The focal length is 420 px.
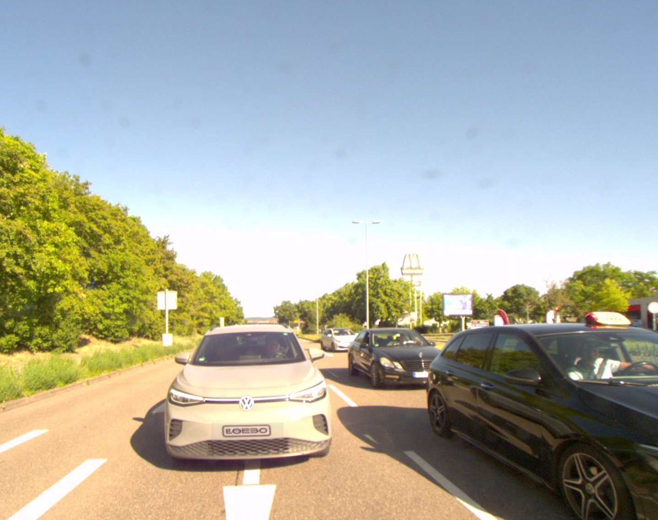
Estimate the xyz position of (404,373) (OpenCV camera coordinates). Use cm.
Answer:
(165, 260, 962)

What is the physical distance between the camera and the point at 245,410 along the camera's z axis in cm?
391

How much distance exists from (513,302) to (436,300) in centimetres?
1519

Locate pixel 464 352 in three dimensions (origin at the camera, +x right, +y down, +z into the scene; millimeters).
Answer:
(1629, 1164, 5401)

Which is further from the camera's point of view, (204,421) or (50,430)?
(50,430)

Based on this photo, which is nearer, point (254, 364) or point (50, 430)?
point (254, 364)

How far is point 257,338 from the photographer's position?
5852mm

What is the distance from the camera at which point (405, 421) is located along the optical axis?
711cm

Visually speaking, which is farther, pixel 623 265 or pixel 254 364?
pixel 623 265

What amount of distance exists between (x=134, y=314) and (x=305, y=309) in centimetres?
4282

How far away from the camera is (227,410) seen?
390cm

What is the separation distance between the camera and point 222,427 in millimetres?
3784

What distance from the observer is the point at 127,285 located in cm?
2748

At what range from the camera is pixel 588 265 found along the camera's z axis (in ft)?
253

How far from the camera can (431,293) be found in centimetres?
8277

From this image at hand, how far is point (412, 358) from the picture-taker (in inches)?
394

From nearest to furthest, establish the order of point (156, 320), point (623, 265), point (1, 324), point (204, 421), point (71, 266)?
point (204, 421) → point (1, 324) → point (71, 266) → point (156, 320) → point (623, 265)

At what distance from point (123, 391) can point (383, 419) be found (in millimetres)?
7736

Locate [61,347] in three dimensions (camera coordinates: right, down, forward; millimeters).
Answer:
(-13203, 4103, 18246)

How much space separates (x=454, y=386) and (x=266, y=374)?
2309 millimetres

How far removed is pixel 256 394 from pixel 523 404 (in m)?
2.47

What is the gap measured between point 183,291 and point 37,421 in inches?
1676

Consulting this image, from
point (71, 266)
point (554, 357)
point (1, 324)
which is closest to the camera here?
point (554, 357)
